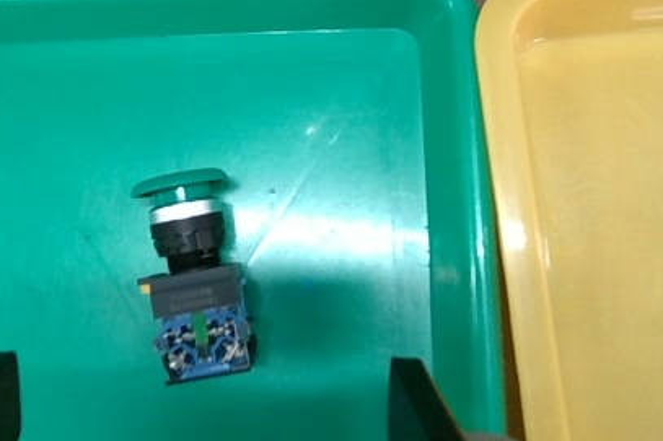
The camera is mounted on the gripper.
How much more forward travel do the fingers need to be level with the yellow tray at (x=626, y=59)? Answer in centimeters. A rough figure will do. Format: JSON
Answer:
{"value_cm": 11}
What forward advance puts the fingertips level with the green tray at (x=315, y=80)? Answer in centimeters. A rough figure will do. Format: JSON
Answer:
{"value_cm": 13}
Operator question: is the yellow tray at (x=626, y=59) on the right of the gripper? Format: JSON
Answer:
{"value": true}
